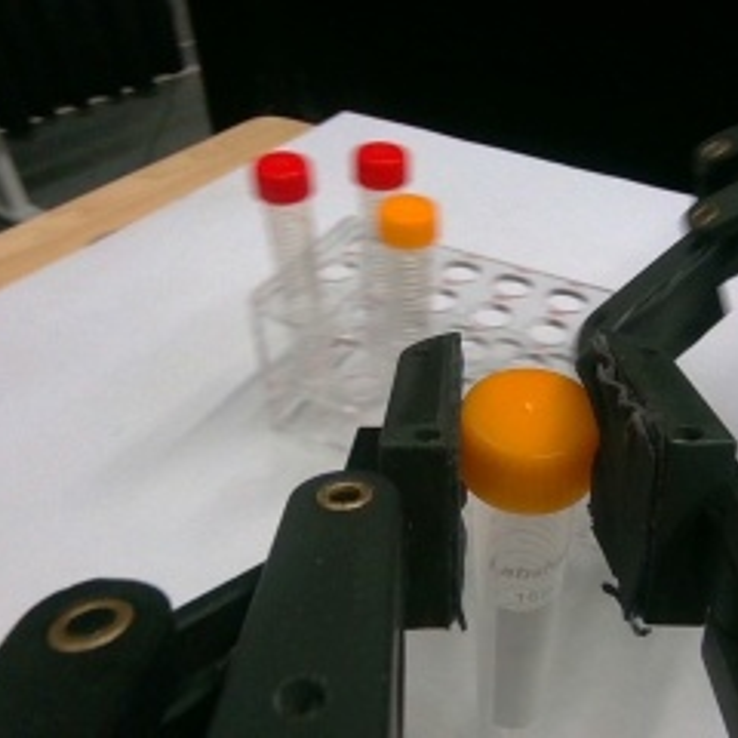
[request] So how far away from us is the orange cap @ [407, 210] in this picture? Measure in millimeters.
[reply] 224 mm
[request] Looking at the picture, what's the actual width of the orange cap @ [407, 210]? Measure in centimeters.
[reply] 1.8 cm
